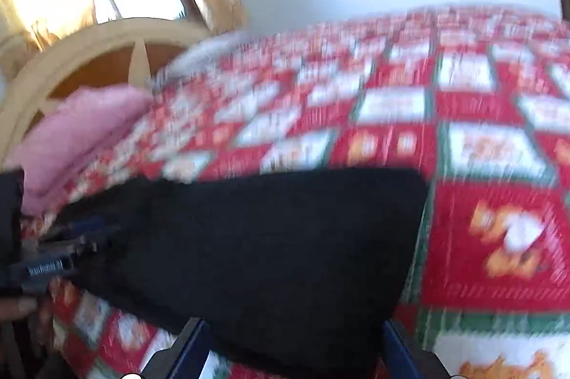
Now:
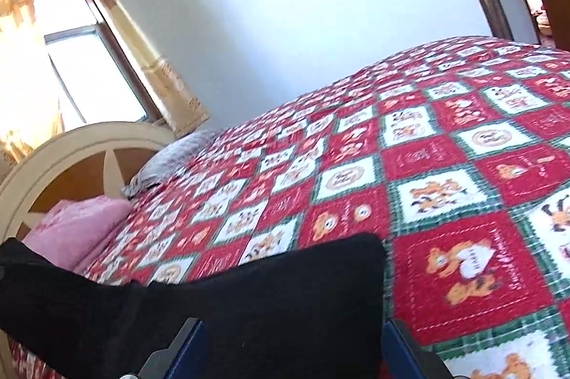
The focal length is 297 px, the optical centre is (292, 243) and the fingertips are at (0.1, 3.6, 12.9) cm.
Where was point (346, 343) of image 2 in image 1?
[368, 282]
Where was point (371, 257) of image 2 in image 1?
[413, 193]
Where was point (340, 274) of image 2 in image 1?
[375, 203]
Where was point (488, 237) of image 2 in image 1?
[538, 212]
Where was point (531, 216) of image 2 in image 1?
out of view
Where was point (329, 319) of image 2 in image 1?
[354, 250]
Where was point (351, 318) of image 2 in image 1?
[380, 255]
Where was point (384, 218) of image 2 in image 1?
[430, 158]
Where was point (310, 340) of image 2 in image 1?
[328, 269]
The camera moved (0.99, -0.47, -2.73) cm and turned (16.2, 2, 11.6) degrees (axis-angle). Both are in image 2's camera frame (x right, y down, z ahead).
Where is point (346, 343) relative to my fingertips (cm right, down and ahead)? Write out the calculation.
Same point in image 1: (368, 282)
Lens distortion: small
Without the rotation = (368, 282) rotated by (-16.2, -2, -11.6) degrees = (378, 355)
Disparity in x = 378 - 346 = 32 px
Pixels from centre = 378 - 292 = 86 px
Depth = (focal length * move right - pixels from centre * move ahead) / disparity = (297 * 0.99 - 86 * (-2.73)) / 32 = (294.03 - (-234.78)) / 32 = 528.81 / 32 = 16.5 cm
Right of the camera: about 3.2 cm
Down from the camera: about 5.9 cm
Offset = (right, down, depth) - fingertips = (3.2, 5.9, 16.5) - (0.1, 3.6, 12.9) = (3.1, 2.3, 3.6) cm
If I closed now, would that point be between the fingertips? no
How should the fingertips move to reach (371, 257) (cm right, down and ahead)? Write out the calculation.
Same point in image 1: (413, 193)
Lens distortion: too large to triangulate
Estimated depth: about 20.1 cm
Right of the camera: about 5.5 cm
Down from the camera: about 1.0 cm
Offset = (right, down, depth) - fingertips = (5.5, 1.0, 20.1) - (0.1, 3.6, 12.9) = (5.4, -2.6, 7.2) cm
If I closed now, would that point be between the fingertips? no
